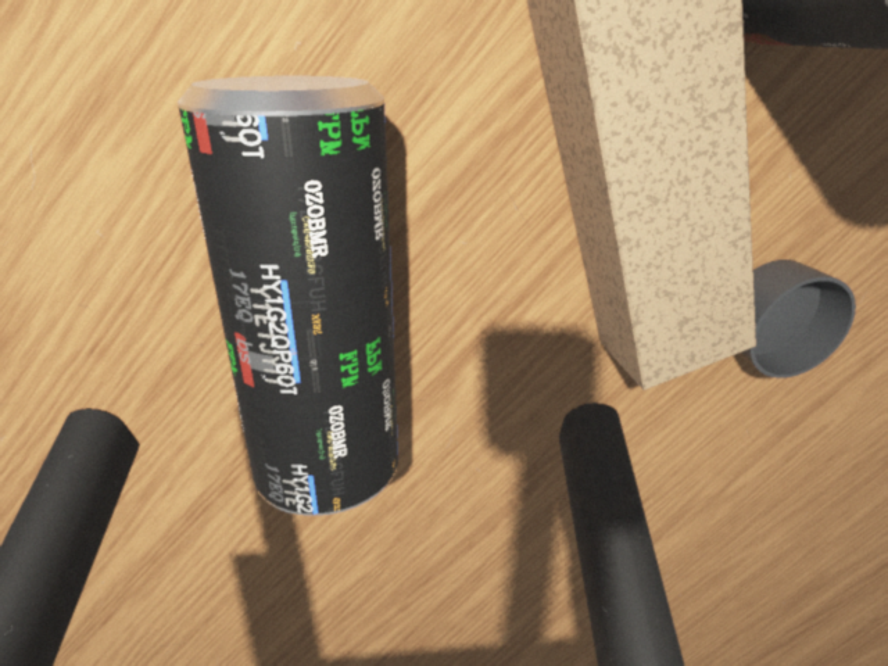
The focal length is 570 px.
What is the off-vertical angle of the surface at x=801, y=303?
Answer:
90°.
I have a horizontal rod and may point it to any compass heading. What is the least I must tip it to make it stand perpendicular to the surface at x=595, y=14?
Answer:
90°.
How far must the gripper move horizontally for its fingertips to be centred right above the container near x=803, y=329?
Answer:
0.189 metres.
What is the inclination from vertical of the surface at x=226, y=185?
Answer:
56°.
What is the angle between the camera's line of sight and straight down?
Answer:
30°.
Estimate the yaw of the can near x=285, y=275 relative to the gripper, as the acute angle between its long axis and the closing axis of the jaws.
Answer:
89°.
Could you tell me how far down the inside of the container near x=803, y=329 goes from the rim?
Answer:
0.017 metres.
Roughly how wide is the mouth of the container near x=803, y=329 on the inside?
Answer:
0.044 metres.
